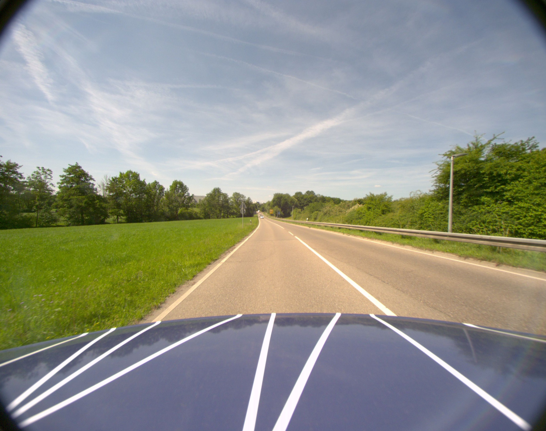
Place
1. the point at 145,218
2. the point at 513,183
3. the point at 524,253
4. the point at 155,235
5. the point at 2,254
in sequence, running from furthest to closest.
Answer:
the point at 145,218 → the point at 155,235 → the point at 513,183 → the point at 2,254 → the point at 524,253

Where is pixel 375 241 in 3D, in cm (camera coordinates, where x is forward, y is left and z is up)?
(1124, -592, -142)

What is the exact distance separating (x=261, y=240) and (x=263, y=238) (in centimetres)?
111

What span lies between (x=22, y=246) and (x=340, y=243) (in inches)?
674

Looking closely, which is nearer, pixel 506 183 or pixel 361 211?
pixel 506 183

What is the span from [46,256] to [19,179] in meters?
51.3

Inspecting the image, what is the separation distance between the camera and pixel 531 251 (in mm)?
5116

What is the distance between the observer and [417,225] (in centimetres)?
1465

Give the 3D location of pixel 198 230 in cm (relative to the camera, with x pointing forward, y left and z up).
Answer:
(2020, 801, -134)

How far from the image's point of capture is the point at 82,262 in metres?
6.59

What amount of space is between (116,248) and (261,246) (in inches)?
279

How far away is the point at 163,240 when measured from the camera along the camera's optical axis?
41.7ft

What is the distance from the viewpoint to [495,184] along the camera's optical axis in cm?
970

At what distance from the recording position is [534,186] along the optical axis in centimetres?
811

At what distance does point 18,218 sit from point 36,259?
1968 inches

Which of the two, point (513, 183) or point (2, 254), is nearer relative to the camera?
point (2, 254)

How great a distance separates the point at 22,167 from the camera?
4080 cm

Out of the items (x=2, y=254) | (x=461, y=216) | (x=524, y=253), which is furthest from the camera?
(x=461, y=216)

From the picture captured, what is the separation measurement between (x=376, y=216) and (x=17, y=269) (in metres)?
23.0

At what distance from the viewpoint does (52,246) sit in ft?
31.6

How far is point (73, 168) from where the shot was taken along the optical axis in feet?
159

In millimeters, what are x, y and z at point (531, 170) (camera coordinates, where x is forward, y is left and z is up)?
(8872, -11916, 2168)

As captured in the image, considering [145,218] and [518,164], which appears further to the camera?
[145,218]
